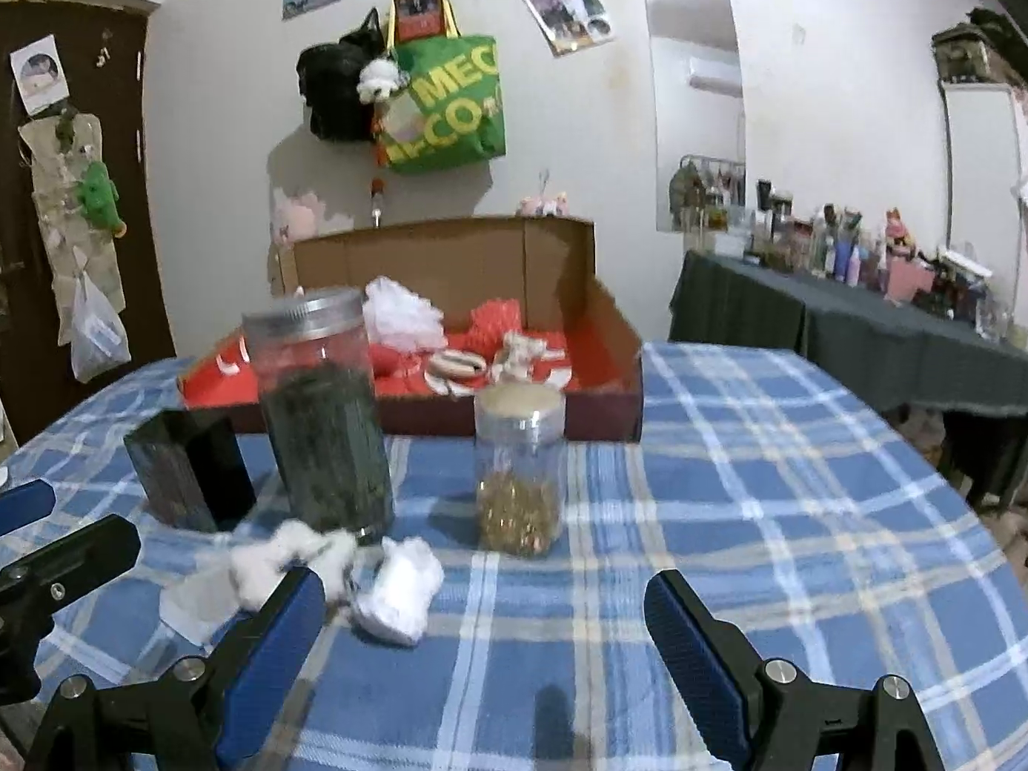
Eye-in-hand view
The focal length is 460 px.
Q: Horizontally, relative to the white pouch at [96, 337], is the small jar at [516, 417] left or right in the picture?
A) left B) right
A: B
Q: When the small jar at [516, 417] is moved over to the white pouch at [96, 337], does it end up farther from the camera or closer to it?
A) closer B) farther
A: B
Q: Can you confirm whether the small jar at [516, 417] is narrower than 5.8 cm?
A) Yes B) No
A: A
